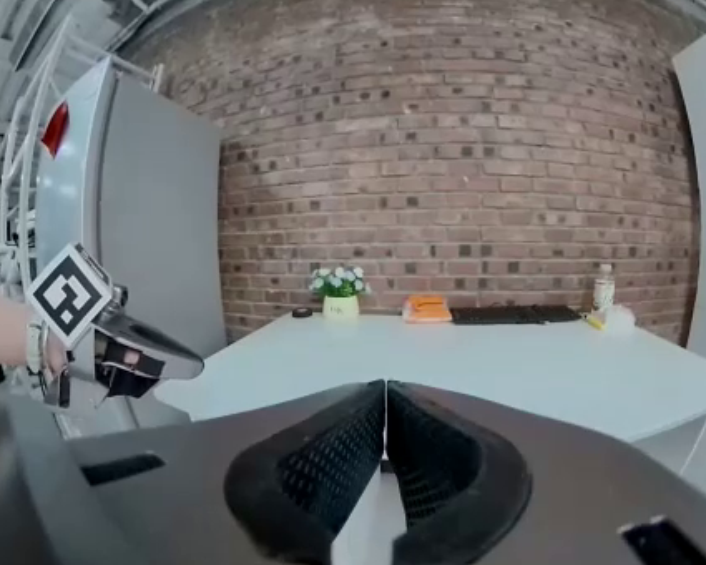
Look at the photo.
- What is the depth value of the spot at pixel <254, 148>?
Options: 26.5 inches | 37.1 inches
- 37.1 inches
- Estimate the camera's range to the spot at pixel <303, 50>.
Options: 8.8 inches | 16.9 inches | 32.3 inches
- 32.3 inches
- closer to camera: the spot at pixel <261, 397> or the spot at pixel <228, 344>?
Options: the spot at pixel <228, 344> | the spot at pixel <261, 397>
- the spot at pixel <261, 397>
